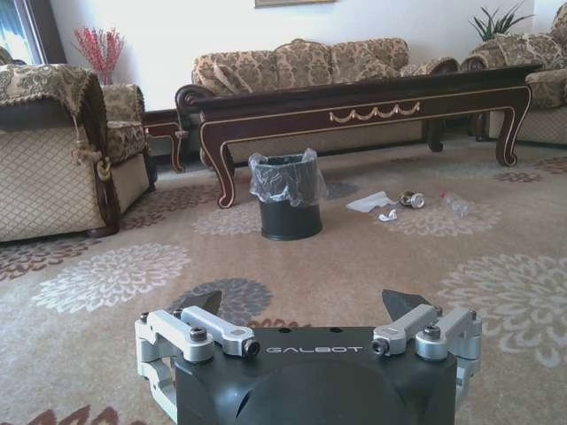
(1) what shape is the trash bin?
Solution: round, like a cylinder
(2) How far off is the point at (74, 29) from whoever took this picture?
Solution: 10.4 feet
(3) Work out how much farther the tiny white scrap at (387, 216) lies from the camera than the point at (119, 364) does.
Solution: 2.1 feet
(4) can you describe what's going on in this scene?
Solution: it's a living room with ornate patterned sofas and a long dark wooden table on a floral carpet. a black bin with a clear liner stands in front of the table, and some litter is lying on the floor to its right. a gripper marked galbot is in the foreground.
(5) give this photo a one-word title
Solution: litter
(6) Distance to the point at (162, 227) exceeds distance to the point at (39, 65) by how much?
Solution: 1.1 feet
(7) Could you estimate how far the point at (346, 164) is from the camera?
Solution: 8.1 feet
